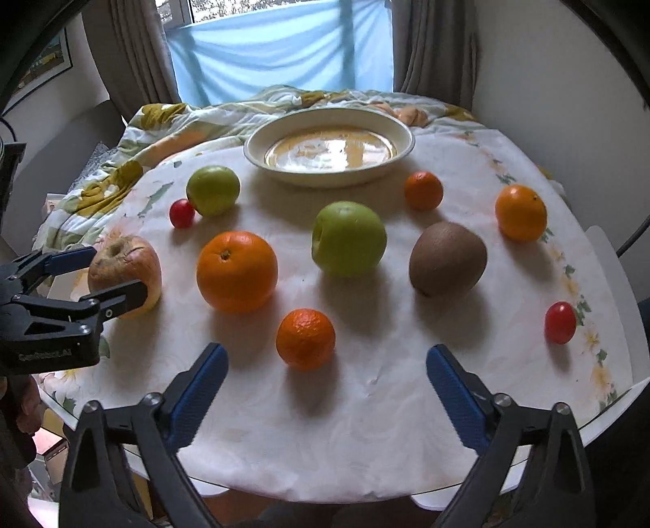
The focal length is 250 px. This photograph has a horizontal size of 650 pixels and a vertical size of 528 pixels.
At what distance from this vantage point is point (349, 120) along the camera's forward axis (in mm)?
314

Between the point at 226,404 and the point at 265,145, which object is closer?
the point at 226,404

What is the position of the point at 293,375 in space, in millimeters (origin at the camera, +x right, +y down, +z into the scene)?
(-20, 60, 146)

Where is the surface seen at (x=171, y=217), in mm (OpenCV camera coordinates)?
(-161, -63, 219)

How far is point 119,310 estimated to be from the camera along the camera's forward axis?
0.109 m

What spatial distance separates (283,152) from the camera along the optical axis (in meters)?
0.287

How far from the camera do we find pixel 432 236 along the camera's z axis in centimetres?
15.7

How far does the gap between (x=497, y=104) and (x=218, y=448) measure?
141.4 centimetres

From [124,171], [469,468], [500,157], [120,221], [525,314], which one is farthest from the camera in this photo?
[124,171]

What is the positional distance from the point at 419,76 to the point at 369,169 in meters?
1.332

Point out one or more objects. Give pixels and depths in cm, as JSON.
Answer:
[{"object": "green apple", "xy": [348, 239], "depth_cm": 15.1}, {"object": "cherry tomato", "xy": [182, 213], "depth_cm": 21.8}, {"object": "kiwi", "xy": [448, 258], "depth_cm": 14.3}, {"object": "bowl", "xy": [329, 152], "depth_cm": 27.8}, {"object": "small mandarin", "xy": [306, 339], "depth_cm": 12.9}, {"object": "cloth-covered table", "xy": [366, 427], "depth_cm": 12.4}]

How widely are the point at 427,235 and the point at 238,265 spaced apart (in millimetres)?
126

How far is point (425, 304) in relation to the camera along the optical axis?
16.6 cm

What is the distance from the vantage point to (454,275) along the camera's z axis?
0.465 ft

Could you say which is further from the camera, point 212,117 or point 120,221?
point 212,117

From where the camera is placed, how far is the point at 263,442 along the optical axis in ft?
0.397

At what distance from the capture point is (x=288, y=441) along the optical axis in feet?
0.398

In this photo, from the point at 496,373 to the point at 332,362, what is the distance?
113 mm
